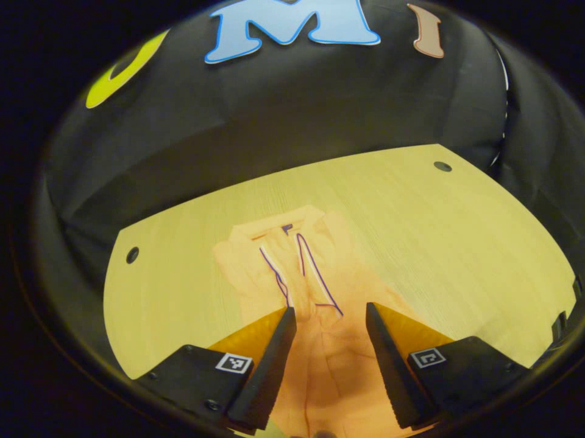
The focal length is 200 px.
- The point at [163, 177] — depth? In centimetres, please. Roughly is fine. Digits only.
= 45
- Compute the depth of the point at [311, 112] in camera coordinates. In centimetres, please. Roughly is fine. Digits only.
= 38
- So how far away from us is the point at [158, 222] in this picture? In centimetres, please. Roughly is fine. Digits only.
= 46
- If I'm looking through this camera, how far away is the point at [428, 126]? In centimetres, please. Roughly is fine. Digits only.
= 42
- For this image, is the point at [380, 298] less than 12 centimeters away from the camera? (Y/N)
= N
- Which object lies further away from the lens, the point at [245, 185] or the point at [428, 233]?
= point at [245, 185]
